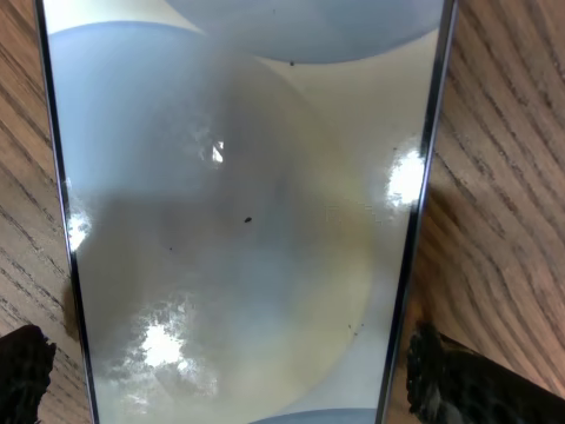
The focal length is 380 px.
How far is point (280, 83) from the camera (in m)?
0.073
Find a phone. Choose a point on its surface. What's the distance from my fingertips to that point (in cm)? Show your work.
Where the fingertips would meet: at (230, 348), depth ≈ 9.5 cm
Phone: at (245, 111), depth ≈ 7.5 cm
Ahead = object depth − fingertip depth = 7.5 − 9.5 = -2.0 cm
Right of the fingertips ≈ 0.3 cm
Down from the fingertips ≈ -5.4 cm
Straight-line distance = √(ahead² + right² + down²) = √((-2.0)² + 0.3² + (-5.4)²) = 5.8 cm
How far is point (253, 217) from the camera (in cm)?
8.2
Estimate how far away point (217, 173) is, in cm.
7.9
